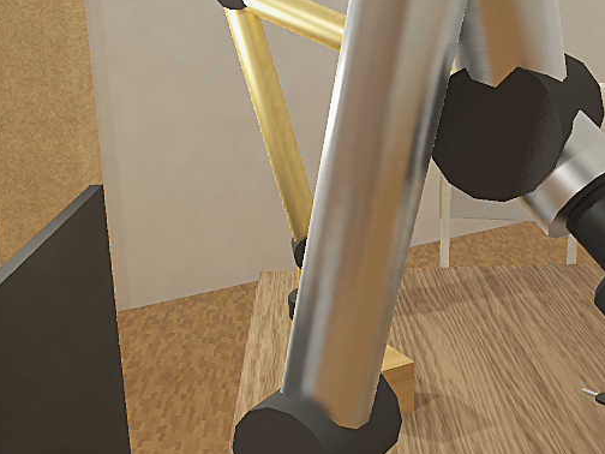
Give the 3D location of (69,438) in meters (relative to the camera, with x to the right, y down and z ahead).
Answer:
(-0.305, 0.277, 1.043)

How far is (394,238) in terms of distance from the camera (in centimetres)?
46.3

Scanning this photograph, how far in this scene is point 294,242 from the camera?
3.456 feet

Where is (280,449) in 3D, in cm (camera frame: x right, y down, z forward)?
(-1.4, 14.4, 51.5)

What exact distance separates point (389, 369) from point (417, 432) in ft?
0.225

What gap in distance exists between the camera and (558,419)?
81.8 centimetres

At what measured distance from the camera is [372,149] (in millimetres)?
437

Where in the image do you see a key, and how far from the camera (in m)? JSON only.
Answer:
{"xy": [604, 398], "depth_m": 0.850}

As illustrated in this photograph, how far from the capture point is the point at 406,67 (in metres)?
0.418

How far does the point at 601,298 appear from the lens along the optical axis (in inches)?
16.98

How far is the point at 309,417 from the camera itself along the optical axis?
505 mm

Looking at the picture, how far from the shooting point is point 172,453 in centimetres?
240.8

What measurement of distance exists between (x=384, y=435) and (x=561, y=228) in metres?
0.187
